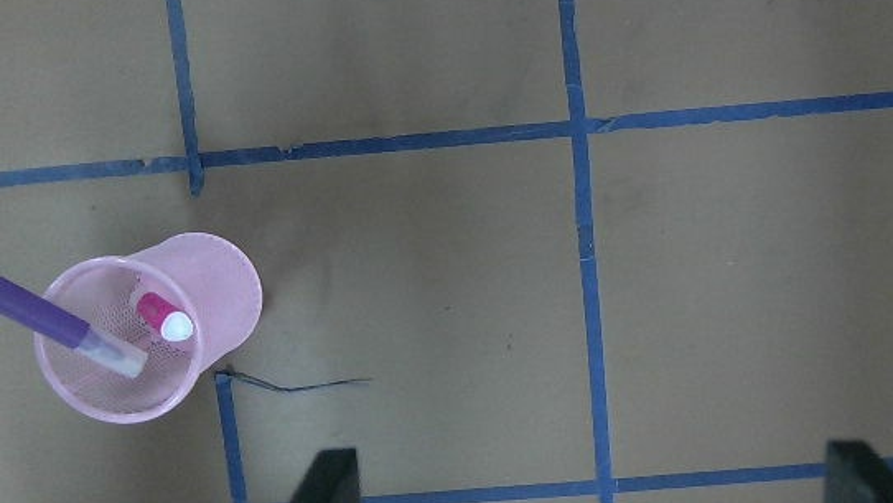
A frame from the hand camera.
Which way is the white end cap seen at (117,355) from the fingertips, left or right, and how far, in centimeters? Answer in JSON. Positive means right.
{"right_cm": -23.0}
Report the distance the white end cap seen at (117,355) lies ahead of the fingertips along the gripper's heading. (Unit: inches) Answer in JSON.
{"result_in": 9.3}
